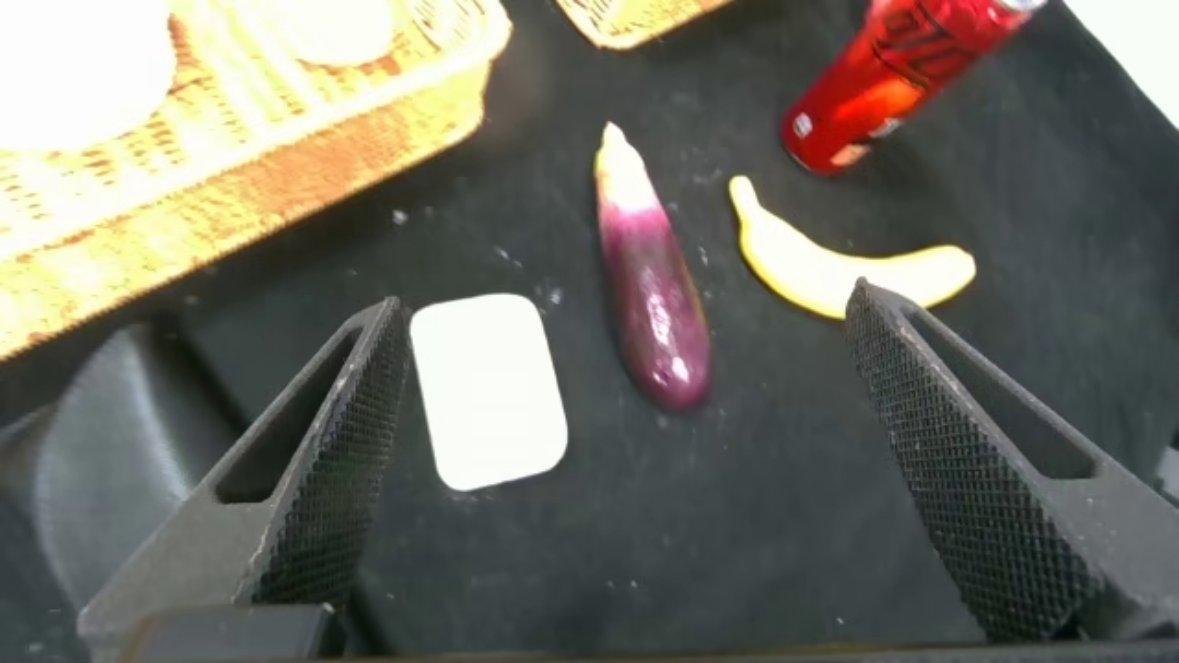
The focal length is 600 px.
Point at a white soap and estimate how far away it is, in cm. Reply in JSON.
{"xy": [481, 343], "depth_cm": 27.6}
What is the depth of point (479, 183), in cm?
32.7
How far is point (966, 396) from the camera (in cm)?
8.8
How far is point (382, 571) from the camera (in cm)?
25.2
